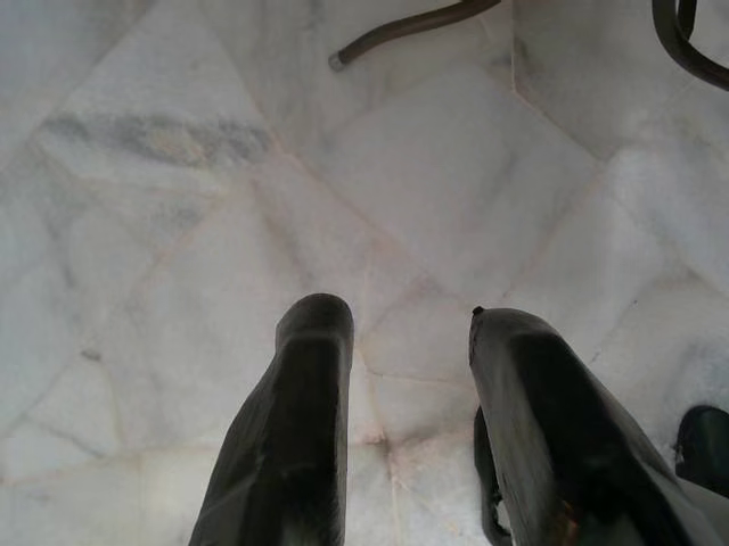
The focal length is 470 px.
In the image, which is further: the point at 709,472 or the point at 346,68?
the point at 346,68

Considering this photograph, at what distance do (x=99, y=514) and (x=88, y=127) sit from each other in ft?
2.005

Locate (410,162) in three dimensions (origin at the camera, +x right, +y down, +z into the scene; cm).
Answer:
(6.4, -16.6, 70.2)

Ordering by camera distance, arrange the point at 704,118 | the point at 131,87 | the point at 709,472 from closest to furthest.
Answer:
the point at 709,472 < the point at 704,118 < the point at 131,87

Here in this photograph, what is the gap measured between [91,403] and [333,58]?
65.4 centimetres

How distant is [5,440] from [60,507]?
0.136m

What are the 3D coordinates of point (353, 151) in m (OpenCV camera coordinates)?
(-0.022, -0.185, 0.713)

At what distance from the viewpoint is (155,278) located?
717mm

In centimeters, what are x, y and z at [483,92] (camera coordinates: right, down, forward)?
(17.6, -27.4, 70.7)

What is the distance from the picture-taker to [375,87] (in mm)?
723

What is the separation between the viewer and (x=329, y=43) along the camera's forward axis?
0.739 metres

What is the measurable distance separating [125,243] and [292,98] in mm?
349

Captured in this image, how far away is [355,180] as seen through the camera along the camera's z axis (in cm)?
70.7

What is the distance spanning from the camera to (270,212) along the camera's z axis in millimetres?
712

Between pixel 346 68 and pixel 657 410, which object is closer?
pixel 657 410

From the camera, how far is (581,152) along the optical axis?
26.74 inches

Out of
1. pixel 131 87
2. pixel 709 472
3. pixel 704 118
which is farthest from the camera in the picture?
pixel 131 87

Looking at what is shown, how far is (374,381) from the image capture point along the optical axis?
0.663 meters

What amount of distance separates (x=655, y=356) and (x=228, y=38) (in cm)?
81.1

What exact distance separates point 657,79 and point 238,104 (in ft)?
2.101

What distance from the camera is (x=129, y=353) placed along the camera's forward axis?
70.8 centimetres

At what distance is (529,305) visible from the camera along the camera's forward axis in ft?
2.154
